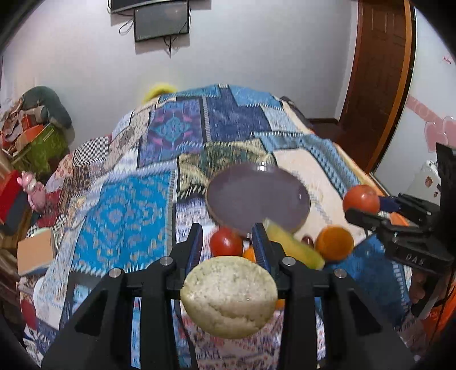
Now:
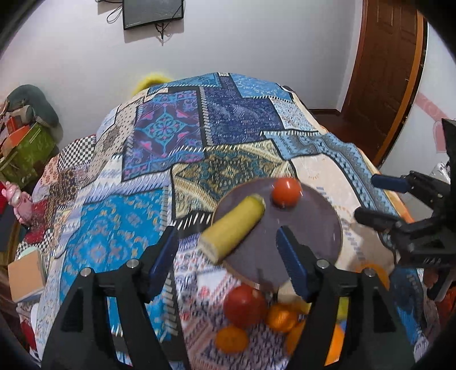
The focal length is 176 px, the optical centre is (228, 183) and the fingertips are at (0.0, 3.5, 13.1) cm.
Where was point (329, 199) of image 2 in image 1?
[302, 179]
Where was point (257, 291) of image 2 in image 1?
[234, 233]
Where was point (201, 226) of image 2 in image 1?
[198, 195]
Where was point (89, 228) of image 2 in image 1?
[109, 198]
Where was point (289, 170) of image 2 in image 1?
[270, 159]
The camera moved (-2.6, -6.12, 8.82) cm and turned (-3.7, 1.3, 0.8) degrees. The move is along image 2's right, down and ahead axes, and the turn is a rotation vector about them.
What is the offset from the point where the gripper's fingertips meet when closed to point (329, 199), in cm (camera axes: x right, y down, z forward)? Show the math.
Same point in image 1: (302, 179)
Lens distortion: too large to triangulate
Estimated depth ≈ 27.7 cm
Right of the camera ≈ 18.0 cm
Down from the camera ≈ 2.8 cm
Offset = (right, down, depth) − fingertips = (18.0, 2.8, 27.7) − (0.0, 3.5, 13.1) = (18.0, -0.7, 14.6) cm
Is that point where the fingertips would close? no
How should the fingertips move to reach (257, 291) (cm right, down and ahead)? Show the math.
Same point in image 1: (234, 233)
Lens distortion: too large to triangulate
Estimated depth ≈ 16.1 cm
Right of the camera ≈ 3.1 cm
Down from the camera ≈ 11.5 cm
Offset = (right, down, depth) − fingertips = (3.1, 11.5, 16.1) − (0.0, 3.5, 13.1) = (3.1, 8.0, 3.0) cm
Is that point where the fingertips would close? no
